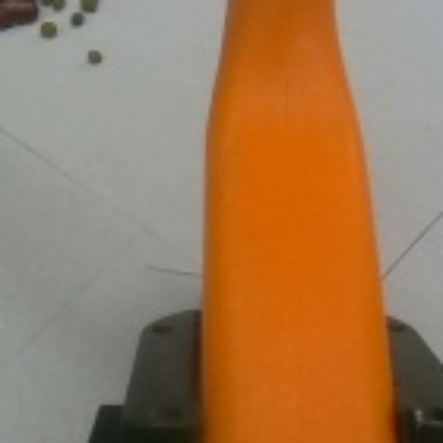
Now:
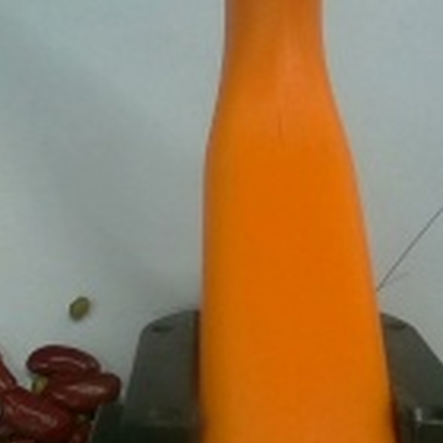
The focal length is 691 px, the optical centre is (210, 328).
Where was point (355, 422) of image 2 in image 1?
moved
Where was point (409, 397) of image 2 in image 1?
on the gripper
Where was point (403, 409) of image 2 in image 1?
on the gripper
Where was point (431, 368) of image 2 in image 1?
on the gripper
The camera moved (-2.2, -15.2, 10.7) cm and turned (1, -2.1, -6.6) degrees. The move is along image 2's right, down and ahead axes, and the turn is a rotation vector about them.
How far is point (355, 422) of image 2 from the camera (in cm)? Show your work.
Match in image 1: it moved, so can't triangulate
Depth: about 8.0 cm
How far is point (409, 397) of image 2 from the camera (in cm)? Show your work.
Match in image 1: it moves with the camera, so can't triangulate
Depth: about 8.2 cm
